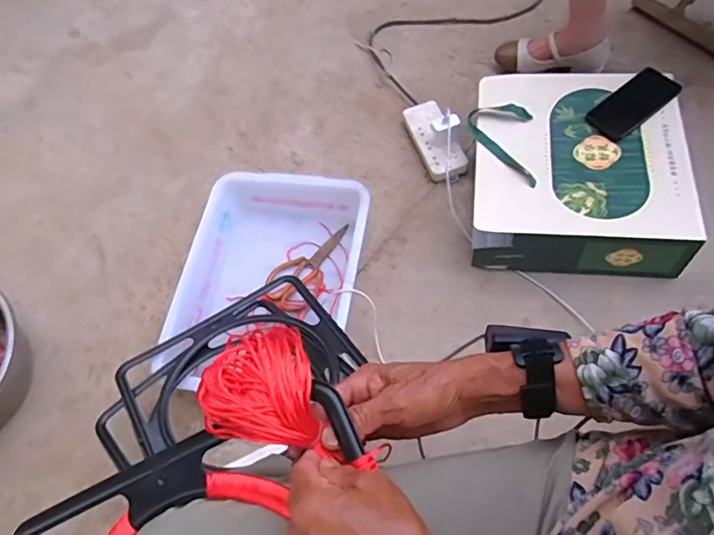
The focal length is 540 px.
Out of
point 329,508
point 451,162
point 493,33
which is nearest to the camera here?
point 329,508

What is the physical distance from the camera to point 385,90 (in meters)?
1.234

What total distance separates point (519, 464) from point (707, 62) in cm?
114.0

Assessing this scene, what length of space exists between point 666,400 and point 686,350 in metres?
0.040

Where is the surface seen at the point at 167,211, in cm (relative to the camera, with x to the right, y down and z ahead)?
(-40.2, -11.8, 114.7)

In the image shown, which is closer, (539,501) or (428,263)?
(539,501)

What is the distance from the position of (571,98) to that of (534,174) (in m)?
0.202

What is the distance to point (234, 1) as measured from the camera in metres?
1.455

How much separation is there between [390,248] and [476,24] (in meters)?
0.665

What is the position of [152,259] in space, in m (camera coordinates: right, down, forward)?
(-0.412, -0.016, 1.092)

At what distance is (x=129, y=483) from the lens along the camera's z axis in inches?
17.38

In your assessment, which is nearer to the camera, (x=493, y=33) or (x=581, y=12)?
(x=581, y=12)

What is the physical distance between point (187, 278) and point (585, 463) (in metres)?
0.763

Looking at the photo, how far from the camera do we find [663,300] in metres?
0.916

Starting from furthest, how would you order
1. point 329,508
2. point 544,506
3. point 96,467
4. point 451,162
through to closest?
point 451,162 → point 96,467 → point 544,506 → point 329,508

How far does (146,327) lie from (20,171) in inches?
21.72

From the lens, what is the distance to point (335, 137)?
119.2 cm

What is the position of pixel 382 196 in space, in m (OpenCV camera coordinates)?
(0.053, -0.147, 1.103)

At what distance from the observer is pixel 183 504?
425 millimetres

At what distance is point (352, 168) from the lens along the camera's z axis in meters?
1.161

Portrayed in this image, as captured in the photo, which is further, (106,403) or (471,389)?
(106,403)

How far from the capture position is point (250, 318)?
90.6 cm

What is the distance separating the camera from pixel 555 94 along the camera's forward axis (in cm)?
102.6
